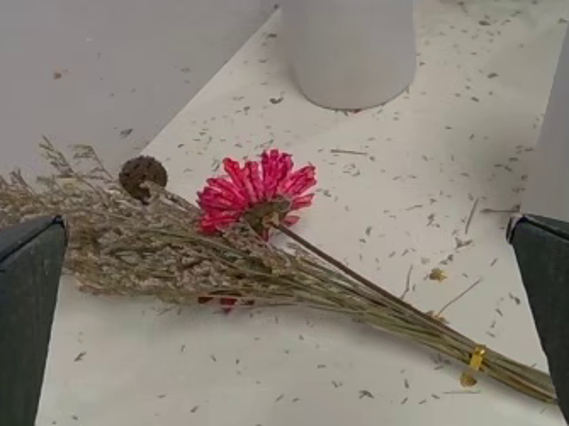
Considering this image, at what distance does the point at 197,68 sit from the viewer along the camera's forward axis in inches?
18.95

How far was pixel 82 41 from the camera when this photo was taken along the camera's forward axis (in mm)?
547

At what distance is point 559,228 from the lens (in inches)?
3.82

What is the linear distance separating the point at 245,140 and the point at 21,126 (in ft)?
0.59

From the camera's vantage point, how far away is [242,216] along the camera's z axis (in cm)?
29.8

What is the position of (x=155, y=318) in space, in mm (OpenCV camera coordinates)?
(-63, 52, 321)

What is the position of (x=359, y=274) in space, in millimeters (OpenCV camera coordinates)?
(34, 29, 319)

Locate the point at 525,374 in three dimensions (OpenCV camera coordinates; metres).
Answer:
(0.089, 0.060, 0.257)

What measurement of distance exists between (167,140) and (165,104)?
4.2 centimetres

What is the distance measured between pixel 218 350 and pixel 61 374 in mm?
76

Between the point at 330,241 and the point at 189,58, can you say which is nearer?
the point at 330,241

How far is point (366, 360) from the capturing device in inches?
11.26

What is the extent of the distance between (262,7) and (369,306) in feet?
1.05

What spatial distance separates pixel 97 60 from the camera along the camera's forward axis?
518 millimetres

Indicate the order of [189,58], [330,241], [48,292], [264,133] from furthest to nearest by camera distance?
[189,58] > [264,133] > [330,241] > [48,292]

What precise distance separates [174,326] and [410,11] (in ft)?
0.75

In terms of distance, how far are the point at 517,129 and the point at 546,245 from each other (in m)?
0.29

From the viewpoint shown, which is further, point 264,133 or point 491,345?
point 264,133

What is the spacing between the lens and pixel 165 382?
295 millimetres

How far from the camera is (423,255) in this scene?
32.0 centimetres

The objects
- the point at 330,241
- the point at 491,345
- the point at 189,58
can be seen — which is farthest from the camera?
the point at 189,58

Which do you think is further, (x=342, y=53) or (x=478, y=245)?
(x=342, y=53)

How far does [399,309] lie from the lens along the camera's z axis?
276 millimetres
